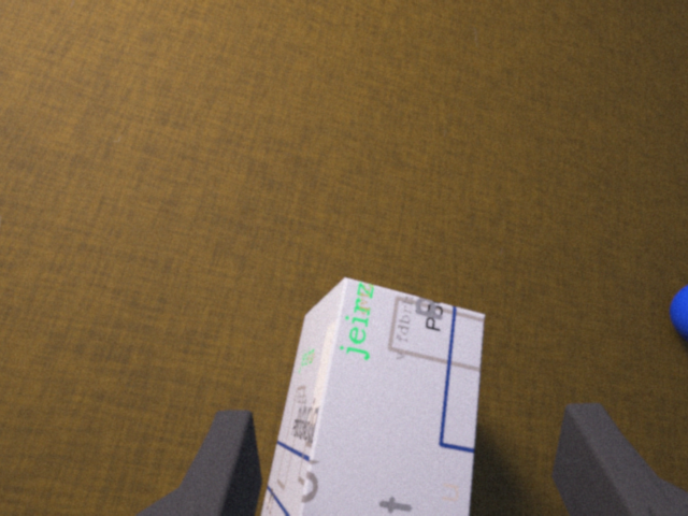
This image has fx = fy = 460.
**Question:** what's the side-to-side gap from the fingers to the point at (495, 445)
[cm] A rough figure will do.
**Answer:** Right by 6 cm.

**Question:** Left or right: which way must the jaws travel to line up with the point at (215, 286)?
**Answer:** Left.

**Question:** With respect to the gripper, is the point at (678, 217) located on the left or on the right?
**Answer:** Right.

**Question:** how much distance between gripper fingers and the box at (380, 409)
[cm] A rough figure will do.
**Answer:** Approx. 3 cm.

